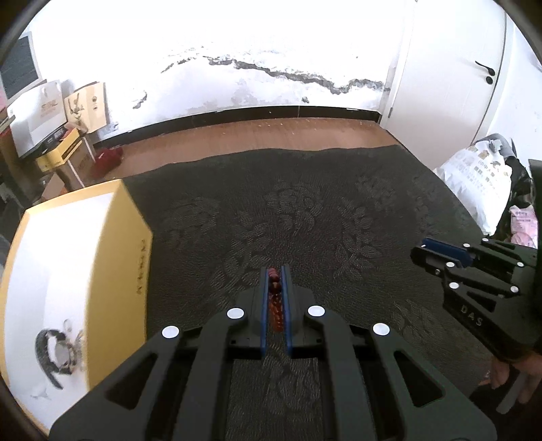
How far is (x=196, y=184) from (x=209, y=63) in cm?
119.8

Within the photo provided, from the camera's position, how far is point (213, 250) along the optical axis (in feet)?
0.855

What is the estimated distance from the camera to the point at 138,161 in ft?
3.636

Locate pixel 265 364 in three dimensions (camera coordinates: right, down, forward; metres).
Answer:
(-0.007, 0.150, 0.179)

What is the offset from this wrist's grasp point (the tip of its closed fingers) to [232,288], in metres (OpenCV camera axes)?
(-0.045, 0.045, 0.101)

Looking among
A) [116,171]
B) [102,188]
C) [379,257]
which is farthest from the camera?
[116,171]

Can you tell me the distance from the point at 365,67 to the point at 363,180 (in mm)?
1537

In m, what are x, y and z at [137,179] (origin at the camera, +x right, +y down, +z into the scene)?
(-0.268, -0.081, 0.347)

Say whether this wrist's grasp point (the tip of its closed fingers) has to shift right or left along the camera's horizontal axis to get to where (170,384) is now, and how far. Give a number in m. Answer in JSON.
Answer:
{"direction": "left", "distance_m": 0.032}

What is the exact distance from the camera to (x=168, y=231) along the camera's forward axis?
27.5 cm

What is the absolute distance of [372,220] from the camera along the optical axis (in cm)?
30.6

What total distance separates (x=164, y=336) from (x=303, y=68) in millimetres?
1613

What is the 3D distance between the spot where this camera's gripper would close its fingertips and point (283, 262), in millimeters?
128

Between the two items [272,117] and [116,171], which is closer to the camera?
[116,171]

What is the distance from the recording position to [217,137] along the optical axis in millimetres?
1266

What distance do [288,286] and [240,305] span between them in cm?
2.5

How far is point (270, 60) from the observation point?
1103mm

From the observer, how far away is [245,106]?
1.334 meters

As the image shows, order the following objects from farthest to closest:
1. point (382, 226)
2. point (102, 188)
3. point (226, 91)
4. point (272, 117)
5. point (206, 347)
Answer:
point (272, 117) > point (226, 91) > point (382, 226) > point (102, 188) > point (206, 347)

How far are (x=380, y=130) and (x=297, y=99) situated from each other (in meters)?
0.787

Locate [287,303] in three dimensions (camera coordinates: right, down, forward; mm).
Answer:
(7, 37, 87)

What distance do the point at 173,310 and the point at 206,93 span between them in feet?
4.632

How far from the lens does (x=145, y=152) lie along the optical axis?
1169 mm

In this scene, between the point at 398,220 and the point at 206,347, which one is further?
the point at 398,220

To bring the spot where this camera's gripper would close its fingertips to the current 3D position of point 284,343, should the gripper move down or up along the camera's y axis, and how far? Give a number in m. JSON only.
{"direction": "down", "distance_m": 0.097}

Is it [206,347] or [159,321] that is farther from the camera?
[159,321]

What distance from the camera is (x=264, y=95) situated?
130.4 centimetres
